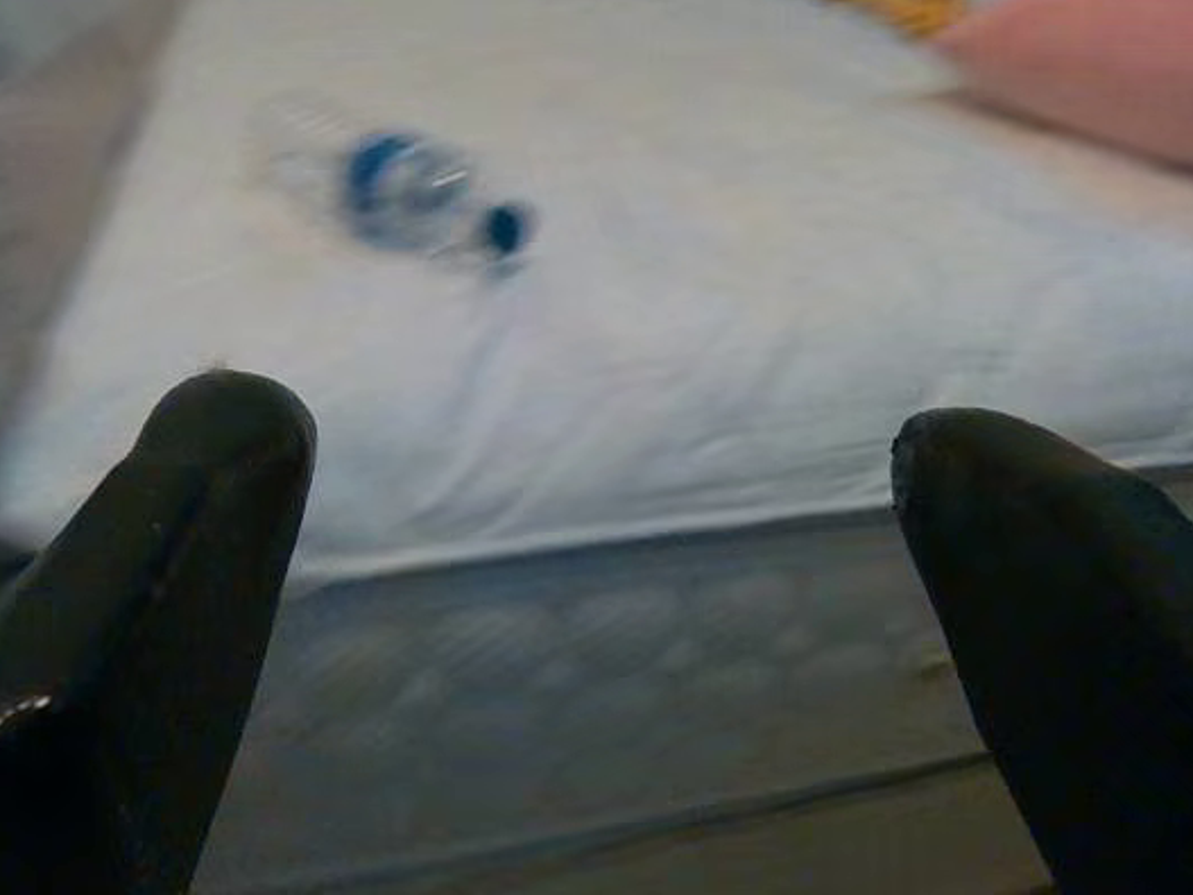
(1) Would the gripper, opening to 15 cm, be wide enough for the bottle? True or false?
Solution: true
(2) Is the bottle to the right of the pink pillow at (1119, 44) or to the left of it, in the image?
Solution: left
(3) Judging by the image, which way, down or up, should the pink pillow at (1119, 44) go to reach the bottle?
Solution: down
